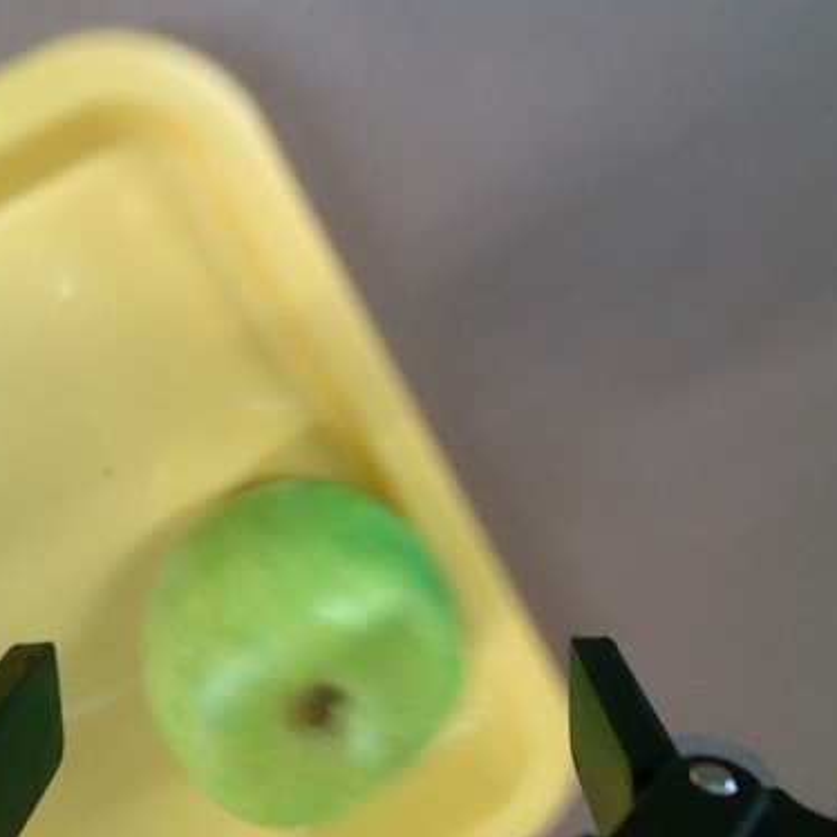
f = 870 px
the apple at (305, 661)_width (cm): 7.4
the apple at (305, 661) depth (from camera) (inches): 7.6
